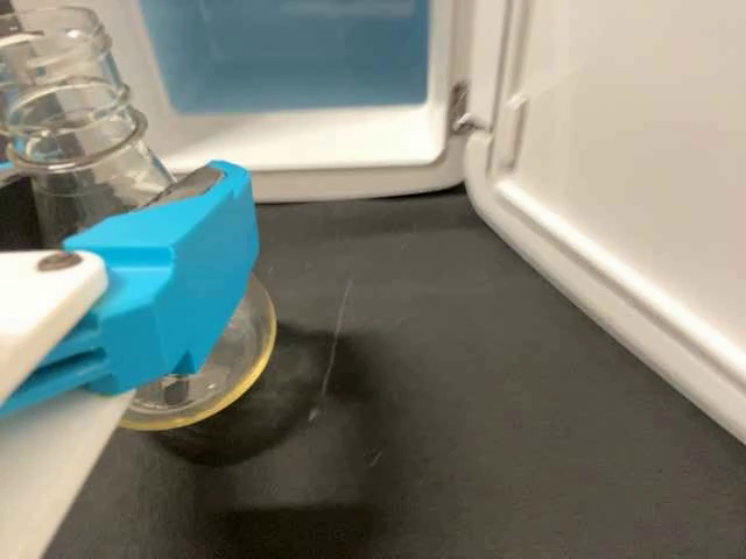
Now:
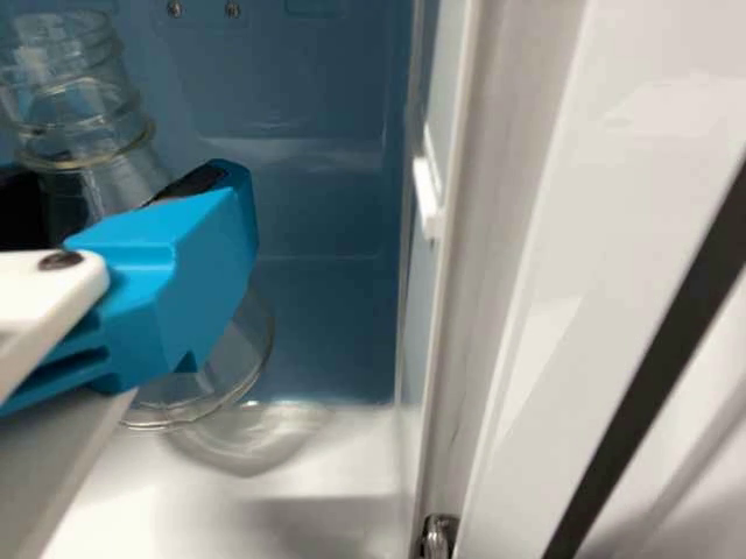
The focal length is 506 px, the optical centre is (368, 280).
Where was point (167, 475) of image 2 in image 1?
[286, 135]
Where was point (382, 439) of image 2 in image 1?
[423, 116]
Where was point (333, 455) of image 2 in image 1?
[392, 124]
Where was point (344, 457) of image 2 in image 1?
[399, 124]
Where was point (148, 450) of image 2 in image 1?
[271, 128]
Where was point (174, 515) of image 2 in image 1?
[295, 148]
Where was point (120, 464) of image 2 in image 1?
[255, 133]
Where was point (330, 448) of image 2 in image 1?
[389, 122]
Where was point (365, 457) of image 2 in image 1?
[412, 123]
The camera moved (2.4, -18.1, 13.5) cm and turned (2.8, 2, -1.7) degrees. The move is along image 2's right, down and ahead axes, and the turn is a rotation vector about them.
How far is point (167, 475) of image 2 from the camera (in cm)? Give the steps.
Same point in image 1: (286, 135)
Lens distortion: small
With the camera's turn undone = (286, 135) rotated by (-2.8, -2, 1.7) degrees = (273, 158)
Parallax in y = 158 - 475 = -317 px
Pixels from centre = 158 - 280 = -122 px
Depth = (focal length * move down - pixels from centre * move ahead) / parallax = (506 * (-18.1) - (-122) * 13.5) / (-317) = (-9158.6 - (-1647)) / (-317) = -7511.6 / (-317) = 23.7 cm
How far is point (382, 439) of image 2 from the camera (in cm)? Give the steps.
Same point in image 1: (423, 116)
Lens distortion: small
With the camera's turn undone = (423, 116) rotated by (-2.8, -2, 1.7) degrees = (409, 145)
Parallax in y = 145 - 439 = -294 px
Pixels from centre = 145 - 280 = -135 px
Depth = (focal length * move down - pixels from centre * move ahead) / parallax = (506 * (-18.1) - (-135) * 13.5) / (-294) = (-9158.6 - (-1822.5)) / (-294) = -7336.1 / (-294) = 25.0 cm
